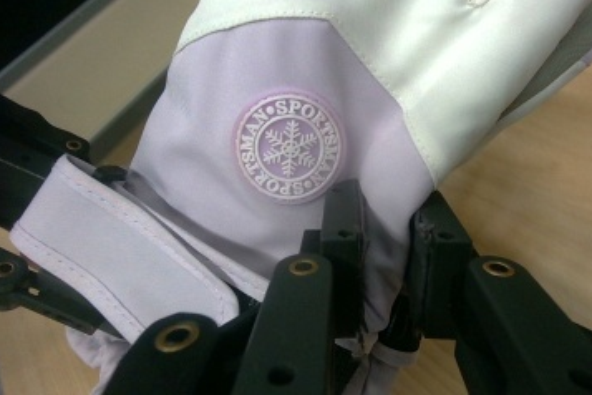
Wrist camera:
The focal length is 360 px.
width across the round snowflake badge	27 mm
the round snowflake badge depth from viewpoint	93 mm
